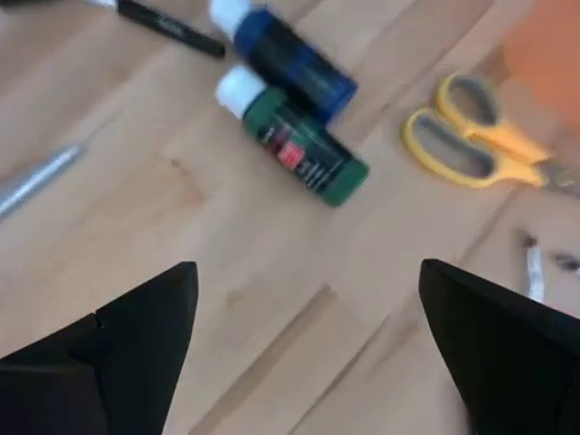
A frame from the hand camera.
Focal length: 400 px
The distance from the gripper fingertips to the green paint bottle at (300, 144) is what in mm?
approximately 126 mm
